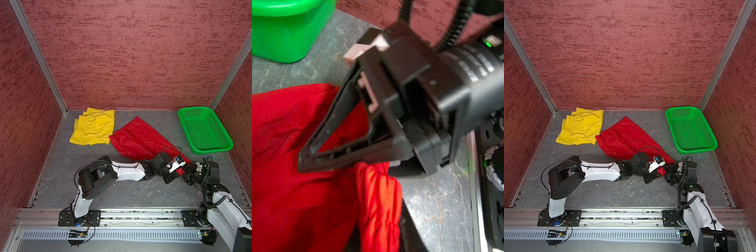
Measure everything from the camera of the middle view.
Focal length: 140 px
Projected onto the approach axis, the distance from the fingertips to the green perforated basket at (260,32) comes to 0.138 m.
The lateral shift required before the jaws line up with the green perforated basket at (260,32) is 0.146 m left.
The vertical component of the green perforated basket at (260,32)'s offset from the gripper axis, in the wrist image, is 0.104 m up.
